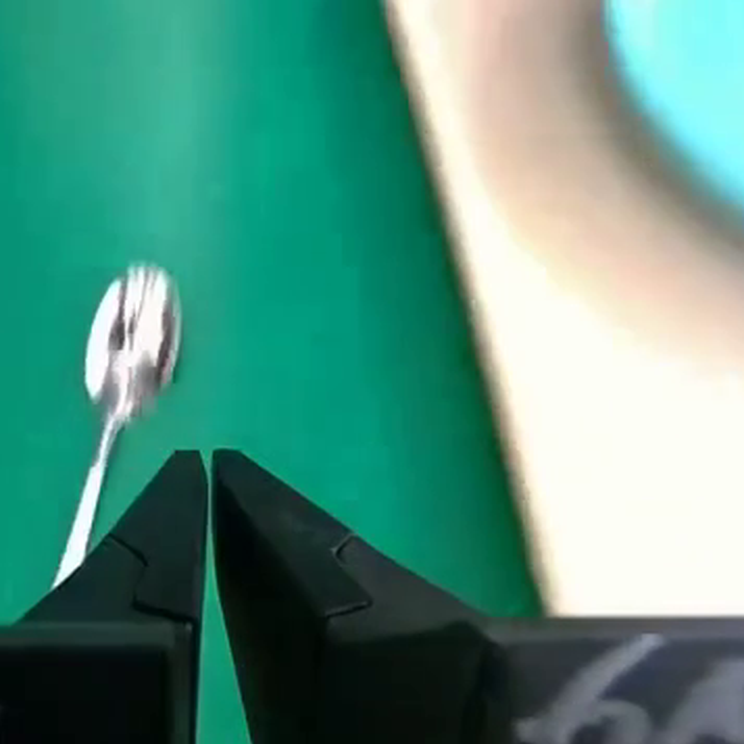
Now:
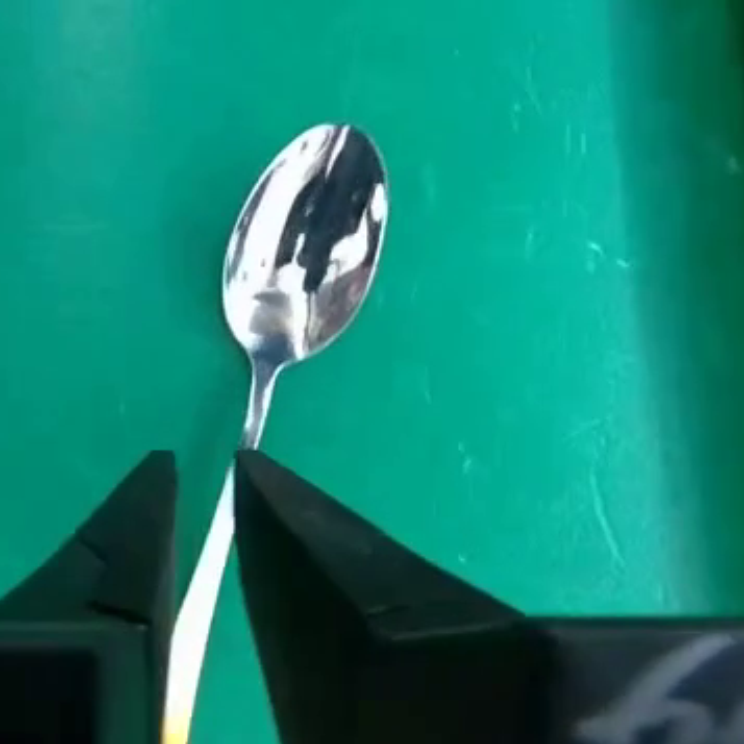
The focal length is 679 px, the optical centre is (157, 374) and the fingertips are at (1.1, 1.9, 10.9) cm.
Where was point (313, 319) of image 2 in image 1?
[137, 381]
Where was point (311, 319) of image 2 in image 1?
[136, 381]
